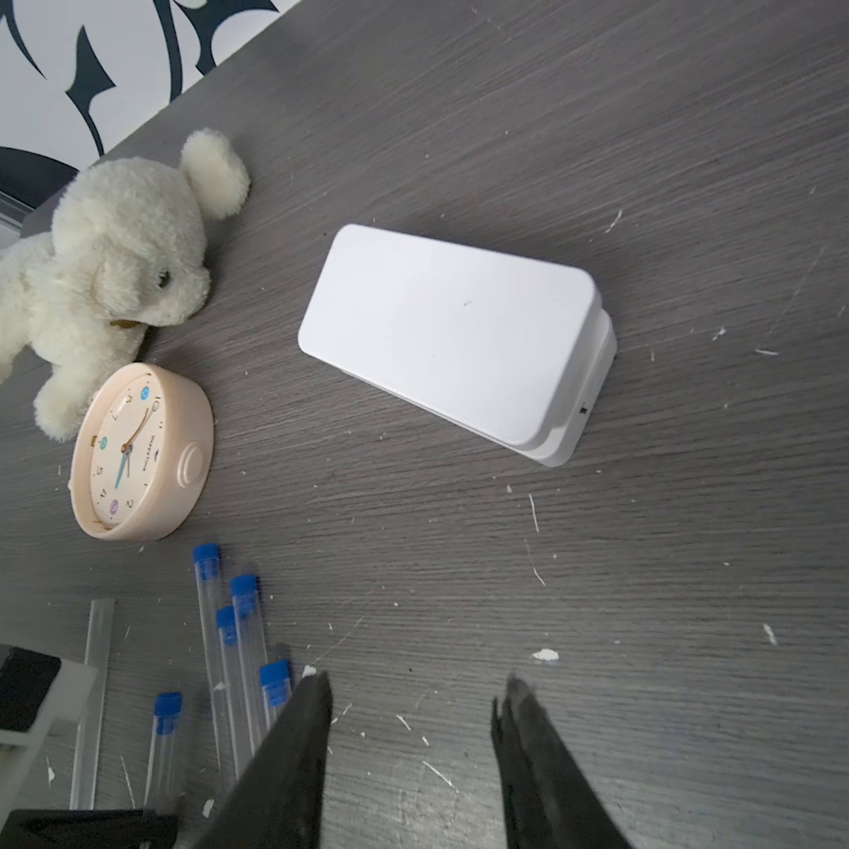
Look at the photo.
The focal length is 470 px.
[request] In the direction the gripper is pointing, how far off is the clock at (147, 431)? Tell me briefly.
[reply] The clock at (147, 431): 242 mm.
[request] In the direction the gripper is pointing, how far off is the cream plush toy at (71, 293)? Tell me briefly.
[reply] The cream plush toy at (71, 293): 249 mm.
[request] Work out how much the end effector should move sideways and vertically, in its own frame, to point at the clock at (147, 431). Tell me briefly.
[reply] Shift 205 mm left and 68 mm down.
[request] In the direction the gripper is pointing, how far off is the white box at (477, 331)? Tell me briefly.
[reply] The white box at (477, 331): 125 mm.
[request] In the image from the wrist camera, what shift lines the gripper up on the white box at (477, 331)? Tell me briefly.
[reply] Go 18 mm right and 35 mm up.
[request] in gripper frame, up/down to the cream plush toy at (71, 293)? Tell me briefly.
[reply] 23 mm up in the wrist view.
